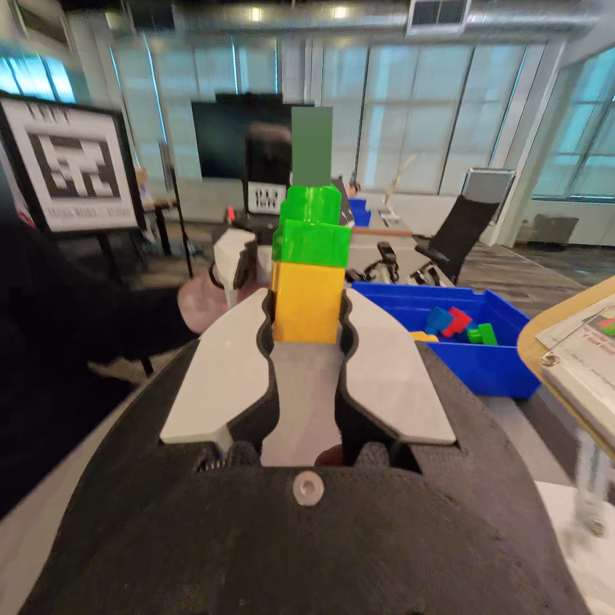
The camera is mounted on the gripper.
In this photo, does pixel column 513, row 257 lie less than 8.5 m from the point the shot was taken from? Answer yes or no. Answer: Yes.
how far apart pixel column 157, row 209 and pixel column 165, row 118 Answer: 3.10 m.
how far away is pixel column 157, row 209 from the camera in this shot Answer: 2.74 m.
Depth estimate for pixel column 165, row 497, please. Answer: 0.05 m.
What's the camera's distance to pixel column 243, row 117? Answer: 3.44 m.
